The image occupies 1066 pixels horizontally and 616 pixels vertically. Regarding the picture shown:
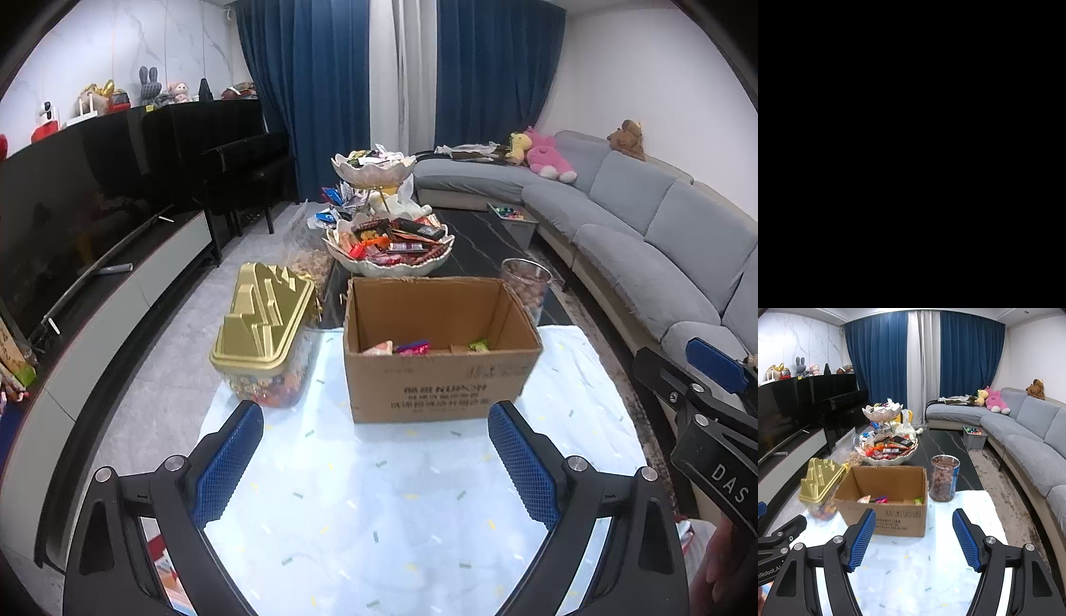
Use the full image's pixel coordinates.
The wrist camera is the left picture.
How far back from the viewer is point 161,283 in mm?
1125

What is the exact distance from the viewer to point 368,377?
325 mm

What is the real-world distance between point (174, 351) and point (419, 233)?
1.156m

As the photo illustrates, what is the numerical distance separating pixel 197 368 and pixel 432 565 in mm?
1106

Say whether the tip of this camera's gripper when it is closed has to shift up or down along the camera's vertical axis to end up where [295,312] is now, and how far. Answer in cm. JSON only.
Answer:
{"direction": "up", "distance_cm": 4.9}

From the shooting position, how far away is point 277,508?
0.986ft

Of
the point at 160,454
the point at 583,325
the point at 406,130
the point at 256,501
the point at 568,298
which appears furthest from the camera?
the point at 406,130

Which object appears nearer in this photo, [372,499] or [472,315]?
[372,499]

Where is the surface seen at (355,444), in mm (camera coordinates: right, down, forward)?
(-28, 169, 376)

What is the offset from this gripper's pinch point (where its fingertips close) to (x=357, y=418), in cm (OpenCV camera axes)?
(-2.6, 10.1, 26.1)

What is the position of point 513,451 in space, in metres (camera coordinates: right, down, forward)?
(0.047, 0.045, 0.085)

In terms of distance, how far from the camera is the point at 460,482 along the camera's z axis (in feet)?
1.069

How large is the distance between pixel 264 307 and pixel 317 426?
186mm

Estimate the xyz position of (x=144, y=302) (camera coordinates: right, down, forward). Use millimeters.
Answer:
(-1040, -90, 1011)

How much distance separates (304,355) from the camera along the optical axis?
0.449m

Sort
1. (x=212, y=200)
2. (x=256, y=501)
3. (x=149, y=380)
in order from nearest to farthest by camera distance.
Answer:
1. (x=256, y=501)
2. (x=149, y=380)
3. (x=212, y=200)

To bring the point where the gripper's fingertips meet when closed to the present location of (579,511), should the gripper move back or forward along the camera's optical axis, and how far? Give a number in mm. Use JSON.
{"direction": "back", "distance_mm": 83}

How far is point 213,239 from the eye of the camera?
1551 mm

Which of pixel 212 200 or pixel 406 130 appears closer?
pixel 212 200

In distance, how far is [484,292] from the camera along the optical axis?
0.420m

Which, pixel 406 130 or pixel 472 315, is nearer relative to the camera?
pixel 472 315

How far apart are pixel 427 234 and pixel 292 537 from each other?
0.604 meters

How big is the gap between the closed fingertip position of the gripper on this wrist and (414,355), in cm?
17.5

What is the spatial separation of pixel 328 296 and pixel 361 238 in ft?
0.522

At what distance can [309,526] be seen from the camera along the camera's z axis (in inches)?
11.22

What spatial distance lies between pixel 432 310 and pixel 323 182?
2.413 m

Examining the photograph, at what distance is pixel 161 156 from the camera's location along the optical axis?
1158 mm
